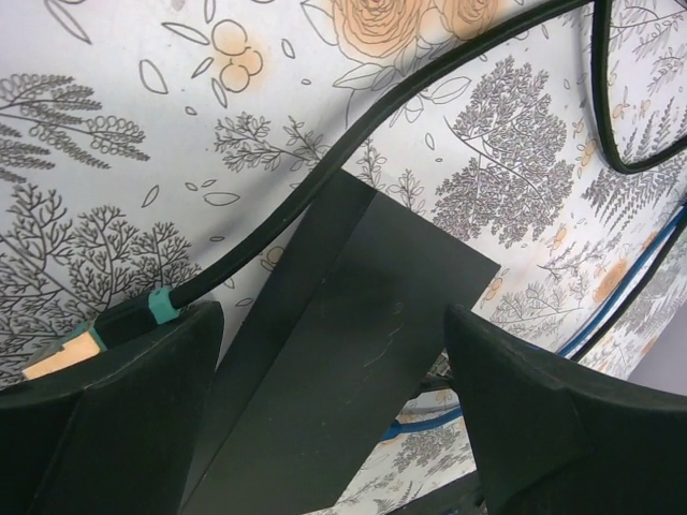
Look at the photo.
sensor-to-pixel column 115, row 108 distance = 104 millimeters
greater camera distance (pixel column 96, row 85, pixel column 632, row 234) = pixel column 632, row 234
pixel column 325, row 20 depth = 122 millimeters
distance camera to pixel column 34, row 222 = 107 millimeters
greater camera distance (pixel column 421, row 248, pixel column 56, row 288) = pixel column 421, row 248
